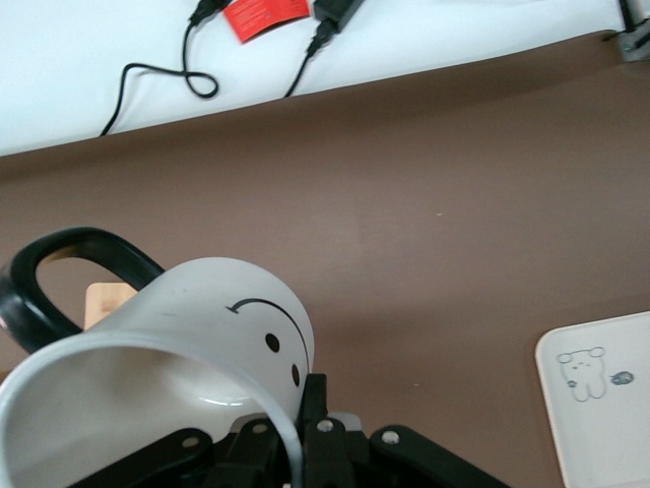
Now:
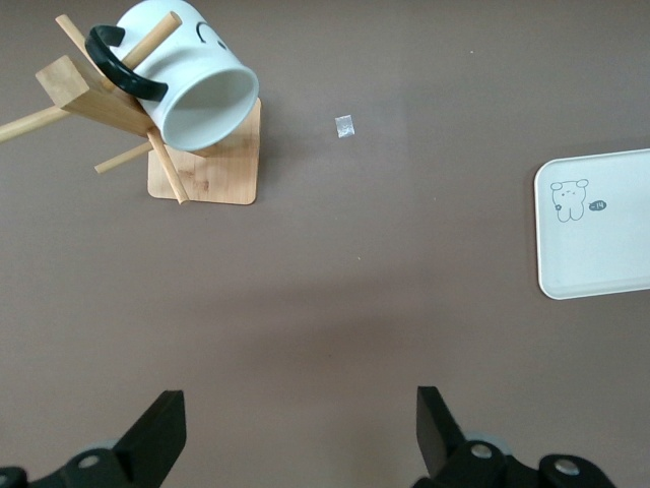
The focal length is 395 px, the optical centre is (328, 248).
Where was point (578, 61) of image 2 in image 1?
[563, 214]
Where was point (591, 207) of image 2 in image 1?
[615, 381]
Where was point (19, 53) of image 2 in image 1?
out of view
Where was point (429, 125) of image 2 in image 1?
[400, 299]
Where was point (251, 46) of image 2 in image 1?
[196, 230]
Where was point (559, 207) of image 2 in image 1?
[573, 384]
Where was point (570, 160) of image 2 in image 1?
[576, 325]
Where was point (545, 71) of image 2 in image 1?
[528, 228]
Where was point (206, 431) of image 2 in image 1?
out of view
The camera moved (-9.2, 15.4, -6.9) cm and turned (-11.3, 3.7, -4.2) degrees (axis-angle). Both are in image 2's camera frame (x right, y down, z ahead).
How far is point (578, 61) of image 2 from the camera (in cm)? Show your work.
Match in image 1: (563, 214)
Lens distortion: small
With the camera's turn undone = (563, 214) rotated by (11.3, -3.7, 4.2) degrees = (541, 153)
Parallax in y = 153 − 61 = 92 px
Pixels from centre = 153 − 248 = -95 px
Depth = (focal length × move down − pixels from centre × move ahead) / parallax = (395 × 15.4 − (-95) × (-6.9)) / 92 = (6083 − 655.5) / 92 = 5427.5 / 92 = 59.0 cm
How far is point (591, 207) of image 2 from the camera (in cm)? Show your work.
Match in image 1: (615, 381)
Lens distortion: small
With the camera's turn undone = (615, 381) rotated by (11.3, -3.7, 4.2) degrees = (559, 313)
Parallax in y = 313 − 207 = 106 px
Pixels from centre = 313 − 248 = 65 px
Depth = (focal length × move down − pixels from centre × move ahead) / parallax = (395 × 15.4 − 65 × (-6.9)) / 106 = (6083 − (-448.5)) / 106 = 6531.5 / 106 = 61.6 cm
